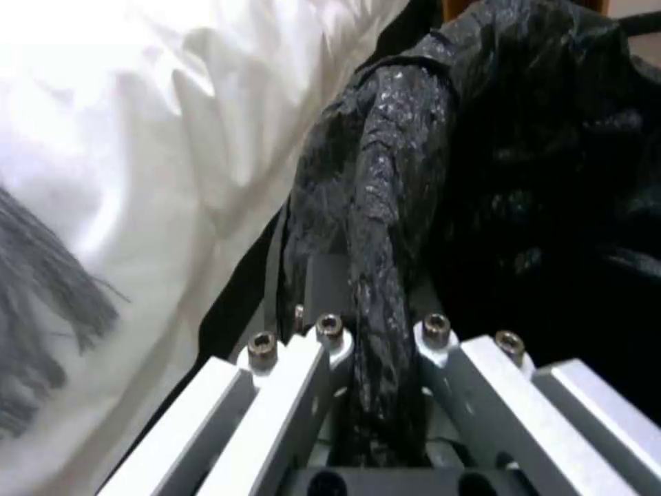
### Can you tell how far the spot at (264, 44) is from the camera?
14.3 in

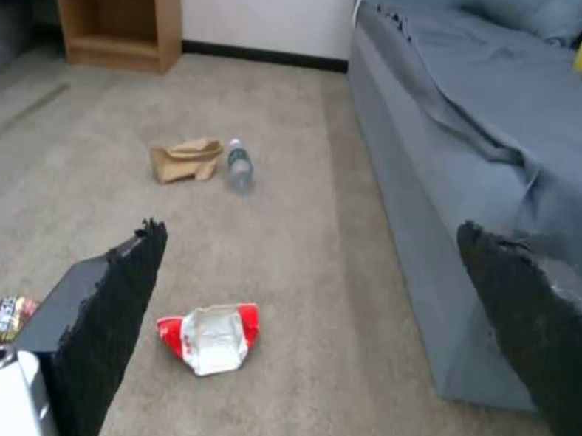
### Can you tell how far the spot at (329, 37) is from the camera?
69.8 in

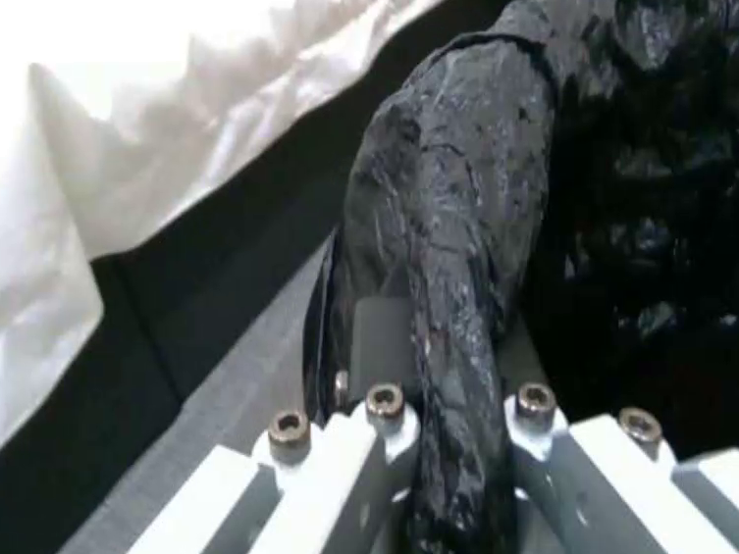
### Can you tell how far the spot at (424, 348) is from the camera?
3.8 in

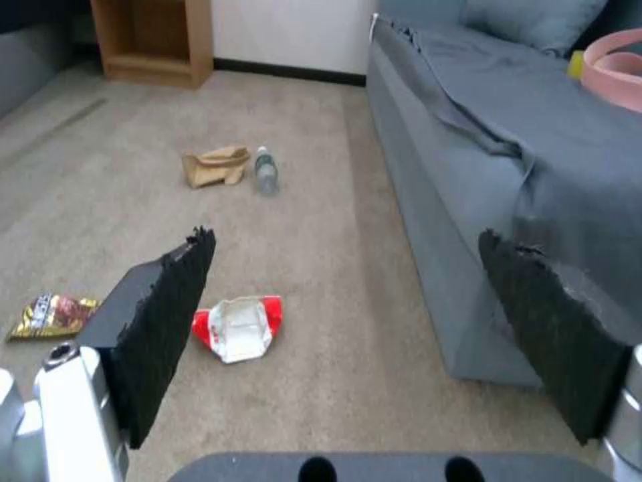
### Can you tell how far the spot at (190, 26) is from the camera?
54.8 in

